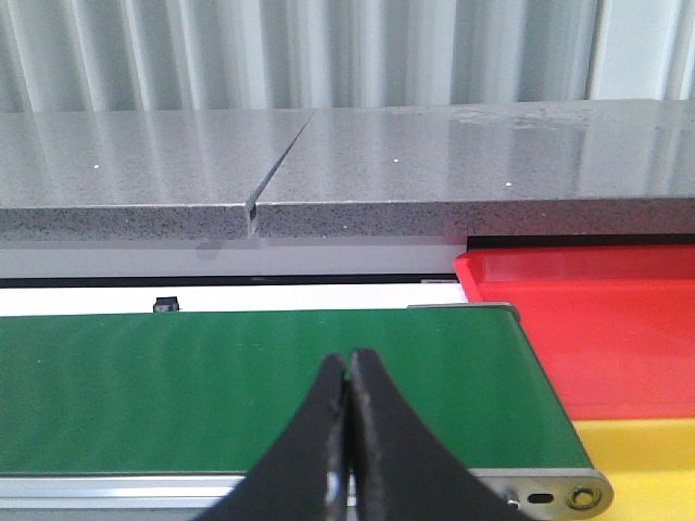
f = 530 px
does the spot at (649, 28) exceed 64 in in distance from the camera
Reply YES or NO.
NO

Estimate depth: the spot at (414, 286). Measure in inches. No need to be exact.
Approx. 22 in

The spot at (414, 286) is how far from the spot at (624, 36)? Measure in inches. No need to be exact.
Approx. 27 in

